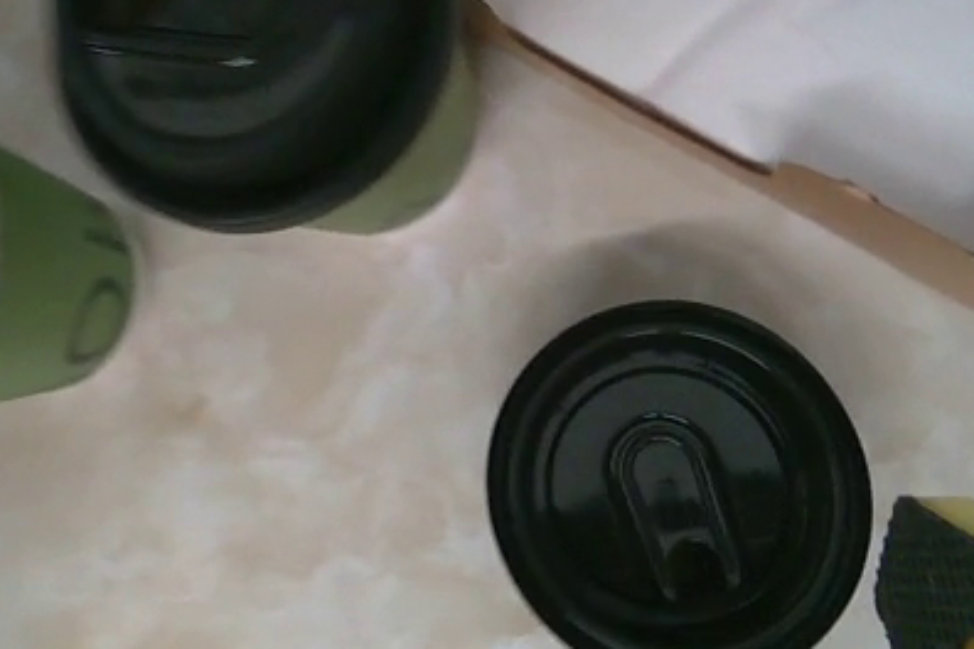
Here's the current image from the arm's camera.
To move the view from the takeout coffee at (259, 25) over to the loose black lid at (680, 492), should the camera pan left or right?
=> right
In a horizontally flipped copy of this photo, which side would the takeout coffee at (259, 25) be on compared with the loose black lid at (680, 492), right or left?
=> right
